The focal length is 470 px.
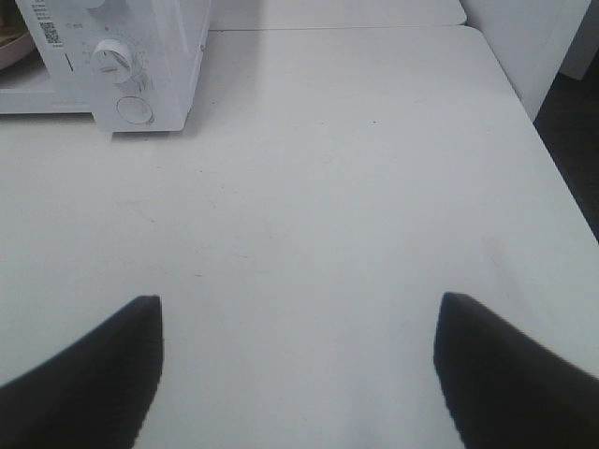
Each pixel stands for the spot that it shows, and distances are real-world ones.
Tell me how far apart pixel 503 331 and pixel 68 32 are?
1.492ft

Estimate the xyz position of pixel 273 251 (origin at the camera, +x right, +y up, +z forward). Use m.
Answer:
(-0.024, -0.041, 0.430)

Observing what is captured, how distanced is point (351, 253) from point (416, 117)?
21.9cm

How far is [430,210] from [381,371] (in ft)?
0.58

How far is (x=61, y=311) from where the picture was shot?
0.39 metres

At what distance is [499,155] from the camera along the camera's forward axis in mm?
517

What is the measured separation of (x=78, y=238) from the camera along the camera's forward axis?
1.453 ft

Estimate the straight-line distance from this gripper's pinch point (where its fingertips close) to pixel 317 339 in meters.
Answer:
0.26

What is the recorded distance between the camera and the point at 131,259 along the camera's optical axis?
16.80 inches

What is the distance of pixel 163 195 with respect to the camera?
477 mm

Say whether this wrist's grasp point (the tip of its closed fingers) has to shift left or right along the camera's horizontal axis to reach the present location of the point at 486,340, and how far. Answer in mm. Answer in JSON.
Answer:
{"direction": "right", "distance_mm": 37}

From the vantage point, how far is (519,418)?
0.08 m

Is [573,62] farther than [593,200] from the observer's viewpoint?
Yes

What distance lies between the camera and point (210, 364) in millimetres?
362

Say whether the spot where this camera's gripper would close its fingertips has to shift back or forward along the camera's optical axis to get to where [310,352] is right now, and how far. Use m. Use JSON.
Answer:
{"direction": "forward", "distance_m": 0.246}

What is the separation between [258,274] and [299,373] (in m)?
0.10

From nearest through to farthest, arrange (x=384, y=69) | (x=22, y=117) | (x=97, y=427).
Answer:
1. (x=97, y=427)
2. (x=22, y=117)
3. (x=384, y=69)

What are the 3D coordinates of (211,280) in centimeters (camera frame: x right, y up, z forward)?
(-7.7, -6.5, 41.1)

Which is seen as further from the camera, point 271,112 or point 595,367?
point 271,112

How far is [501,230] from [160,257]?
1.049 feet

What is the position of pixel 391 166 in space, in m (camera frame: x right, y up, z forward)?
(0.100, 0.043, 0.504)

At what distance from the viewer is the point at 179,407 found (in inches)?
13.47

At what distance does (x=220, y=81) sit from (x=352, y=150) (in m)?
0.21

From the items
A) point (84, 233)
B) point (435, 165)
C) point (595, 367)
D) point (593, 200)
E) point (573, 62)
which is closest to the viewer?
point (595, 367)

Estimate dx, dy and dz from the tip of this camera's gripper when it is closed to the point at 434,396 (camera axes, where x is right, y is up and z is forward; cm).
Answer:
(9.9, -10.8, 22.5)

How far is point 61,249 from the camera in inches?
17.12

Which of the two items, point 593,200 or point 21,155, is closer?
point 21,155
